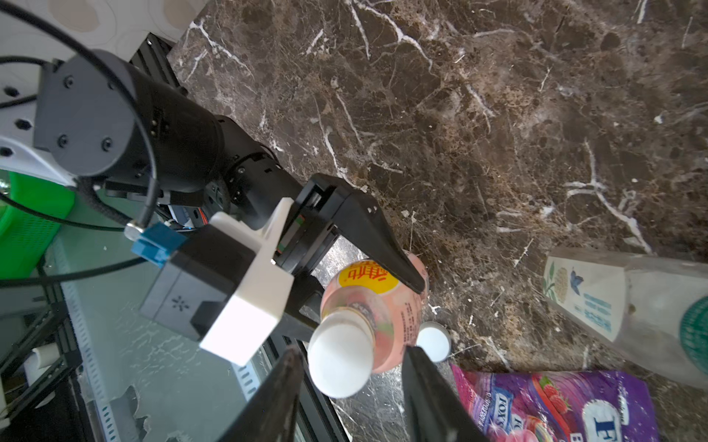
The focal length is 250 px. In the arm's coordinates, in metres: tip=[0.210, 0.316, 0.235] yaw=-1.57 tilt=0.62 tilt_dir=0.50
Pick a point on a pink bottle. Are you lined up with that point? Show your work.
Pink bottle: pixel (370, 310)
Going straight down, the gripper lands at: (366, 344)
Error right in the picture ~ -0.005 m
Error up in the picture ~ 0.007 m
Picture right, in the arm's axes = (cos(yaw), sin(yaw)) = (cos(-1.57), sin(-1.57)) = (0.001, -1.000)
Picture up, in the arm's axes = (-sin(yaw), cos(yaw)) = (1.000, 0.001)
Move = error right * picture right + error up * picture up = -0.005 * (0.001, -1.000) + 0.007 * (1.000, 0.001) = (0.007, 0.005) m
New position = tip + move = (0.210, 0.316) + (0.007, 0.005) = (0.217, 0.321) m
Distance to move = sqrt(0.007**2 + 0.005**2) = 0.009 m
Lined up (within 0.02 m)? 0.009 < 0.02, so yes
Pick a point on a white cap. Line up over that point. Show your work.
White cap: pixel (340, 348)
Going straight down, the gripper lands at: (366, 344)
Error right in the picture ~ -0.011 m
Error up in the picture ~ -0.002 m
Picture right, in the arm's axes = (cos(yaw), sin(yaw)) = (cos(-1.57), sin(-1.57)) = (0.001, -1.000)
Picture up, in the arm's axes = (-sin(yaw), cos(yaw)) = (1.000, 0.001)
Move = error right * picture right + error up * picture up = -0.011 * (0.001, -1.000) + (-0.002) * (1.000, 0.001) = (-0.002, 0.011) m
New position = tip + move = (0.210, 0.316) + (-0.002, 0.011) = (0.208, 0.327) m
Distance to move = sqrt((-0.002)**2 + 0.011**2) = 0.011 m
Lined up already (within 0.02 m)? 0.011 < 0.02, so yes
